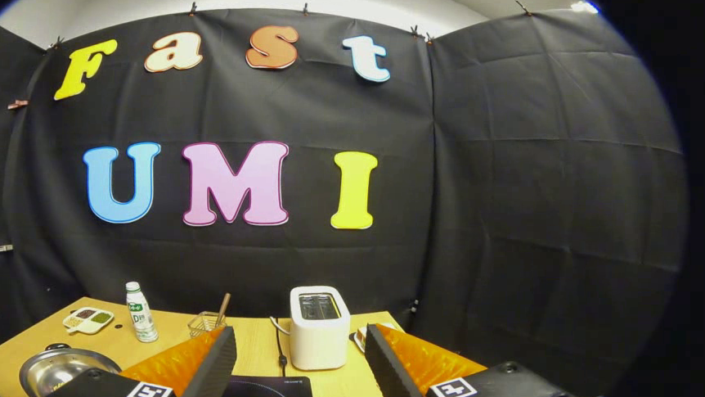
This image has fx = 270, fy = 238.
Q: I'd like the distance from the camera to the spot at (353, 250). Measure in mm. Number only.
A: 1006
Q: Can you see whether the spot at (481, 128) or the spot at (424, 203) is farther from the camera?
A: spot at (424, 203)
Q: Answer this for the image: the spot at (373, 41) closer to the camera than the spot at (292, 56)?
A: No
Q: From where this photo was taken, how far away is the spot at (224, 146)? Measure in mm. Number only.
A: 831
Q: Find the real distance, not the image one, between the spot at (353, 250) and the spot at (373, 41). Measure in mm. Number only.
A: 1134
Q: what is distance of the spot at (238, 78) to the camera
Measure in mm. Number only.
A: 848
